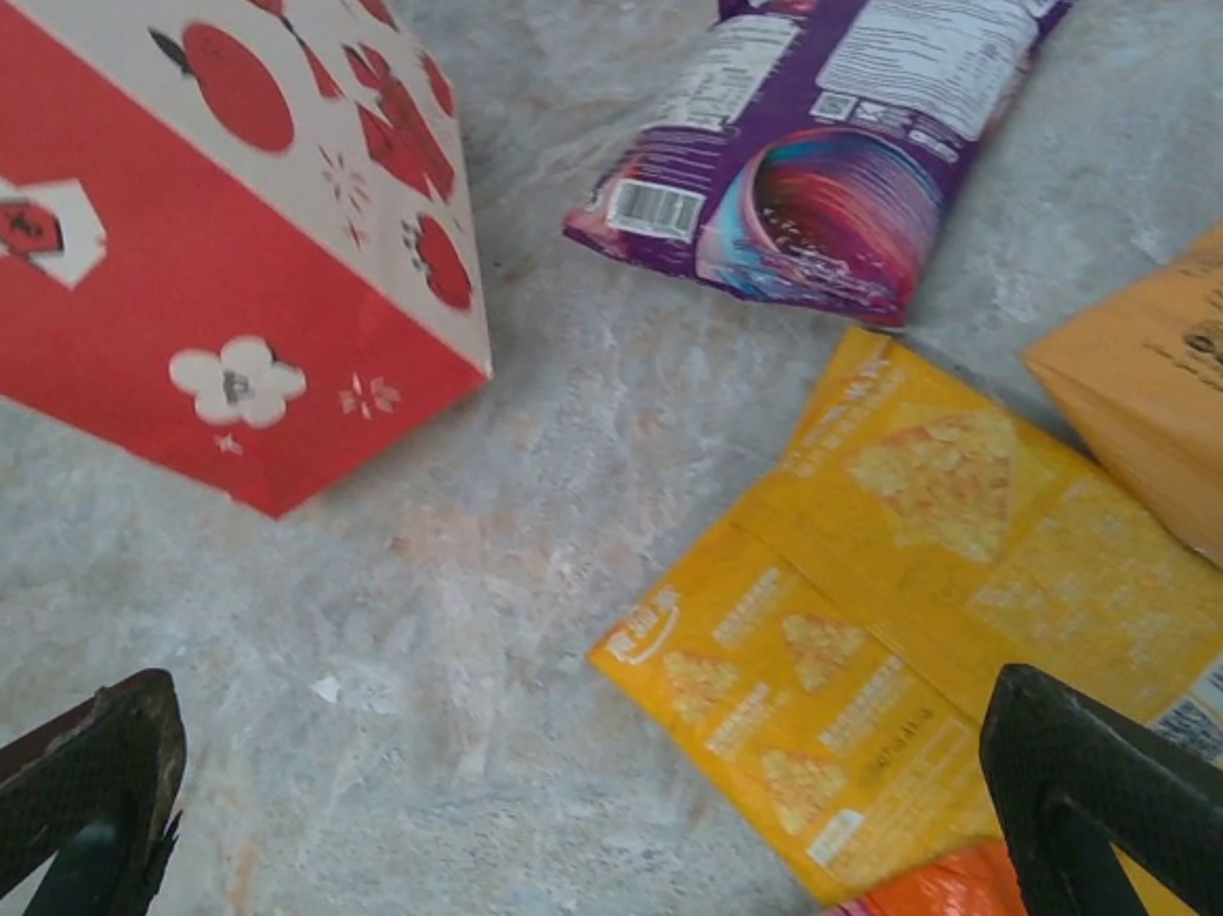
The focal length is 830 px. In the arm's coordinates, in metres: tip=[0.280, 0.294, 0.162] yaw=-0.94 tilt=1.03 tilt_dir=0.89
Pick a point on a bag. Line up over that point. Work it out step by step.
Bag: at (141, 223)
Spot straight below the gripper: (797, 801)
Offset right in the image ≈ -0.124 m
Offset up in the image ≈ 0.128 m
Image right, in the arm's axes = (cos(yaw), sin(yaw)) = (cos(-0.94), sin(-0.94)) = (0.590, -0.808)
Image up, in the arm's axes = (-sin(yaw), cos(yaw)) = (0.808, 0.590)
Move = offset right * image right + offset up * image up = -0.124 * (0.590, -0.808) + 0.128 * (0.808, 0.590) = (0.030, 0.176) m
Target = tip + move = (0.280, 0.294) + (0.030, 0.176) = (0.310, 0.470) m
Distance to move = sqrt(0.030^2 + 0.176^2) = 0.179 m
Lined up before the move (within 0.02 m)? 0.179 >= 0.02, so no
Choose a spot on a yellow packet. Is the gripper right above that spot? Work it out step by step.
Yellow packet: at (896, 625)
Spot straight below the gripper: (797, 801)
Offset right in the image ≈ 0.030 m
Offset up in the image ≈ 0.039 m
Image right, in the arm's axes = (cos(yaw), sin(yaw)) = (cos(-0.94), sin(-0.94)) = (0.590, -0.808)
Image up, in the arm's axes = (-sin(yaw), cos(yaw)) = (0.808, 0.590)
Move = offset right * image right + offset up * image up = 0.030 * (0.590, -0.808) + 0.039 * (0.808, 0.590) = (0.049, -0.001) m
Target = tip + move = (0.280, 0.294) + (0.049, -0.001) = (0.329, 0.293) m
Distance to move = sqrt(0.049^2 + (-0.001)^2) = 0.049 m
Lined up (within 0.02 m)? 0.049 >= 0.02, so no
